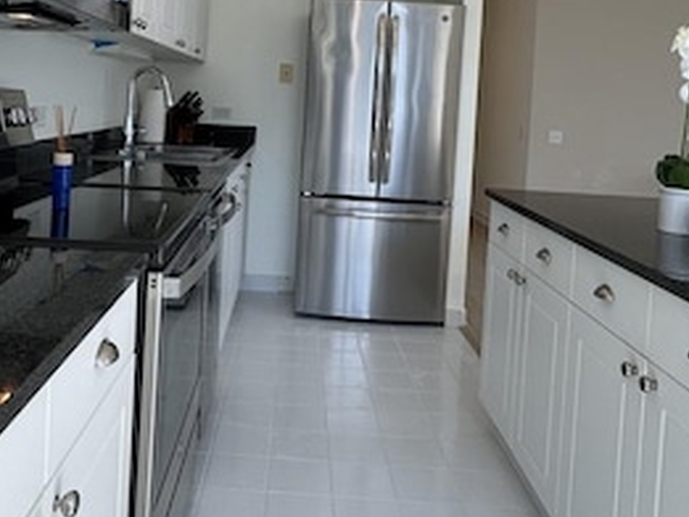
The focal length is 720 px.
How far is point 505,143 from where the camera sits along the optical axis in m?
7.49

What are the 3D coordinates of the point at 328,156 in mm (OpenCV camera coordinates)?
(-103, -607, 4111)

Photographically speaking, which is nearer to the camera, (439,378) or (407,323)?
(439,378)

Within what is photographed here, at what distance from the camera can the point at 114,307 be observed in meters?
1.24

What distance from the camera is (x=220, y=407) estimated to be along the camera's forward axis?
3.01 metres

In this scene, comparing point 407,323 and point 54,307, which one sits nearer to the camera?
point 54,307

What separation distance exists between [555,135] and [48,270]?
6.10m

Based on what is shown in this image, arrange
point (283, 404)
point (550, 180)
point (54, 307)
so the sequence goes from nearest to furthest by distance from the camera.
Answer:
point (54, 307), point (283, 404), point (550, 180)

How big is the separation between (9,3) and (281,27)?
311cm

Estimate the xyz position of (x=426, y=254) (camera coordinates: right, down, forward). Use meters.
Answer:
(0.45, -0.06, 4.27)

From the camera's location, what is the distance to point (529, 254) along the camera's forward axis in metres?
2.49

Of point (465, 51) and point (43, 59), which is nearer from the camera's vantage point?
point (43, 59)

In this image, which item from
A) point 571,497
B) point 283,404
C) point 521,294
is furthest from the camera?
point 283,404

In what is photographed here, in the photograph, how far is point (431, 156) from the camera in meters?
4.12

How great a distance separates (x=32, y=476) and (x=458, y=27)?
3615 millimetres

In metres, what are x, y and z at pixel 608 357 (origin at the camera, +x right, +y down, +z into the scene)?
(0.63, 0.21, 1.90)

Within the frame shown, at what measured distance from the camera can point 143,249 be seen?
4.58 ft

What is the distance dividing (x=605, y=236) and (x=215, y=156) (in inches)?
79.4

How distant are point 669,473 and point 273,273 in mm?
3401

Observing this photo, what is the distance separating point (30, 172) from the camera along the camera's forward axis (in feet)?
7.48

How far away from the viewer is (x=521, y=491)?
2.61m

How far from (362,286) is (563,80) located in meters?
3.47

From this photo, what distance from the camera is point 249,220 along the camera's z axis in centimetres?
467
